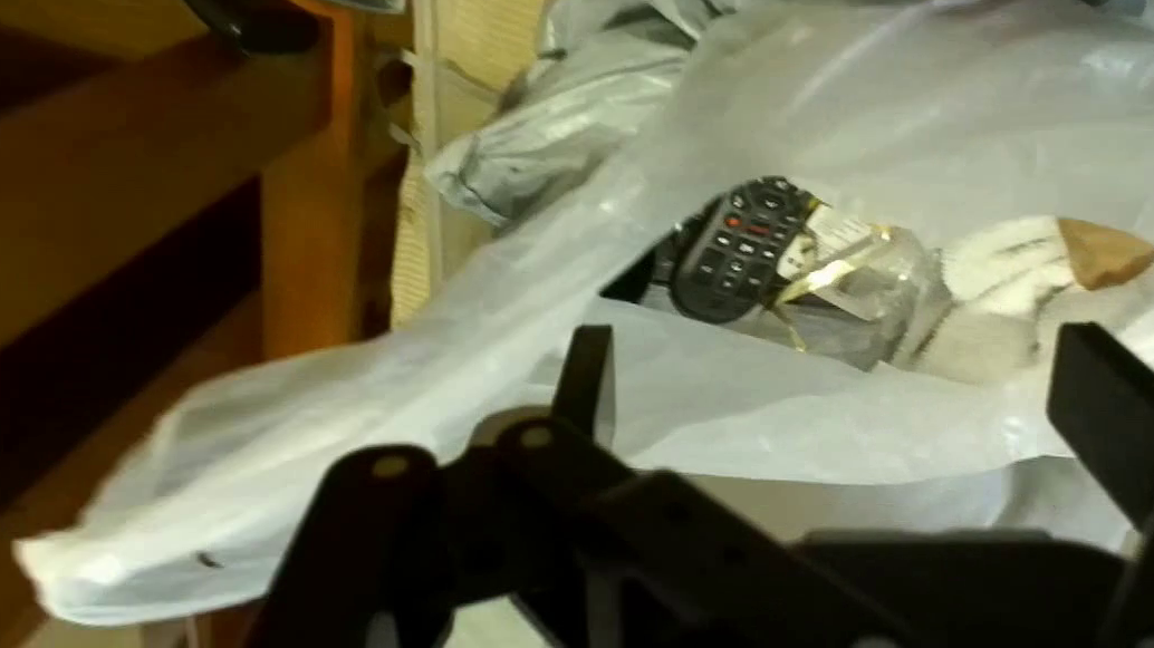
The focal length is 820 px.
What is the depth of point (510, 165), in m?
0.354
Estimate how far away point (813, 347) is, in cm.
42.4
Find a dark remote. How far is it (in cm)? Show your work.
Position in the image: (727, 278)
Edge pixels: (690, 230), (778, 263)
Apparent span = √((778 - 690)² + (263 - 230)²) = 94 px
Actual span ≈ 4.6 cm
Distance from the camera = focal length · actual span / apparent span = 820 · 4.6 / 94 = 40.1 cm
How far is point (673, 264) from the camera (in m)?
0.432
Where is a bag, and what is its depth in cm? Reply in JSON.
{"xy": [974, 108], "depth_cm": 25.0}
